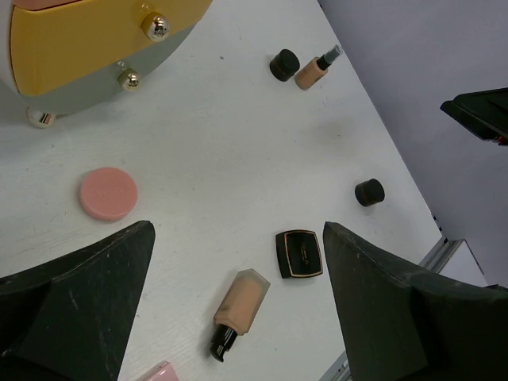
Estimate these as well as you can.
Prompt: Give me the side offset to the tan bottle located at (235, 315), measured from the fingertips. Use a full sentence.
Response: Centering the tool tip on the tan bottle located at (235, 315) calls for a sideways translation of 0.008 m left.

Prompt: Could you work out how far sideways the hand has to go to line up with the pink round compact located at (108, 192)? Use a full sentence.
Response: The horizontal offset in the image from the tool tip to the pink round compact located at (108, 192) is 0.139 m left.

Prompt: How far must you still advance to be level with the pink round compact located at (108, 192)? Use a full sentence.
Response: Along the tool axis, the pink round compact located at (108, 192) sits beyond the tool tip by 0.120 m.

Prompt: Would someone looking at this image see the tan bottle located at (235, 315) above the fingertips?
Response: No.

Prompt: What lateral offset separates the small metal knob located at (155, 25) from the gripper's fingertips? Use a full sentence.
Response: To line the gripper up with the small metal knob located at (155, 25), it needs to move 0.073 m left.

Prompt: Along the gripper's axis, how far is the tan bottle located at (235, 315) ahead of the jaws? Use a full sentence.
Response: Only counting the approach direction, the tan bottle located at (235, 315) is forward of the fingertip plane by 0.028 m.

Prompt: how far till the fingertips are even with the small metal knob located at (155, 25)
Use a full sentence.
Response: In the pointing direction, the distance still to close between the jaws and the small metal knob located at (155, 25) is 0.189 m.

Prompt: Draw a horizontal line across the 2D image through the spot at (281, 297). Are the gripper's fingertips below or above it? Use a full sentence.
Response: The gripper's fingertips appear above the spot at (281, 297) in the 2D image.

